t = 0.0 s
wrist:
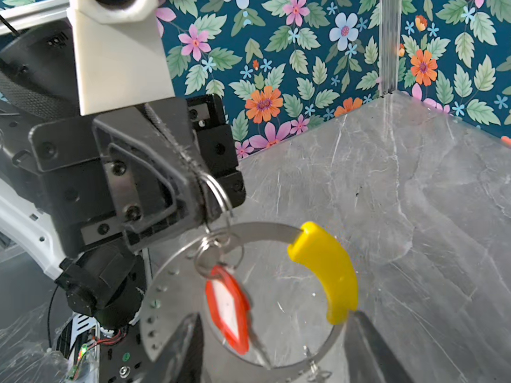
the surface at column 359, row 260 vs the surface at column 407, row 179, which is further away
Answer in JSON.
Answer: {"result": "surface at column 407, row 179"}
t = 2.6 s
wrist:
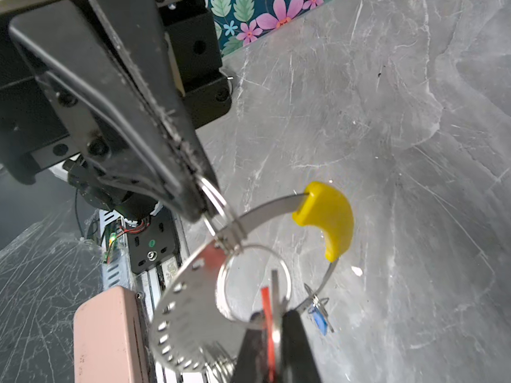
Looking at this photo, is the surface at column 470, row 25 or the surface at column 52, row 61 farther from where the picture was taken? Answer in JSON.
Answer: {"result": "surface at column 470, row 25"}
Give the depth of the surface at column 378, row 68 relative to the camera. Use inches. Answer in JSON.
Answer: {"result_in": 19.9}
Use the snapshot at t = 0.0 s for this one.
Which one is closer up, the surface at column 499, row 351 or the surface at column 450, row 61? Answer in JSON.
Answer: {"result": "surface at column 499, row 351"}
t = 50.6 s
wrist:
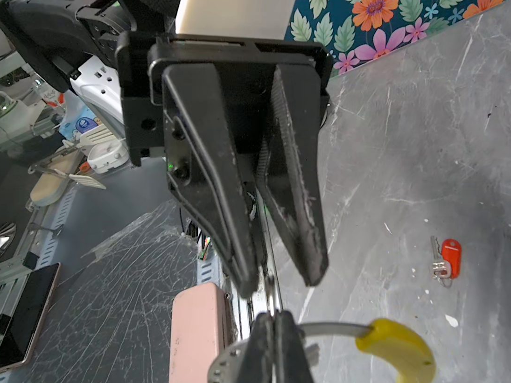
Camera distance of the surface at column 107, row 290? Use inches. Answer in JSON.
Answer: {"result_in": 22.9}
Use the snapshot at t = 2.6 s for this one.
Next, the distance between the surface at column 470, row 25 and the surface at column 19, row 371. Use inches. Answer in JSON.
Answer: {"result_in": 32.5}
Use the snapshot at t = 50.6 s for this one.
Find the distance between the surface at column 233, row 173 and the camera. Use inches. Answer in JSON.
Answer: {"result_in": 4.3}
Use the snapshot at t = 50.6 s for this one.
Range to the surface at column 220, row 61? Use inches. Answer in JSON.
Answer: {"result_in": 5.1}
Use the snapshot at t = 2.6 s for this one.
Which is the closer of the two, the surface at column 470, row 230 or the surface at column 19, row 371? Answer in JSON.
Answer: {"result": "surface at column 470, row 230"}
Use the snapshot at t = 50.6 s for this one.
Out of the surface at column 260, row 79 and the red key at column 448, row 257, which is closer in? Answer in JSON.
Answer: {"result": "surface at column 260, row 79"}
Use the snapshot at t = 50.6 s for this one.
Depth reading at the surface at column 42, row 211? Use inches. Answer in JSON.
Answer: {"result_in": 31.7}
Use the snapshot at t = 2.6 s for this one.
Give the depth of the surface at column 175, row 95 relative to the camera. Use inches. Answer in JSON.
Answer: {"result_in": 3.7}
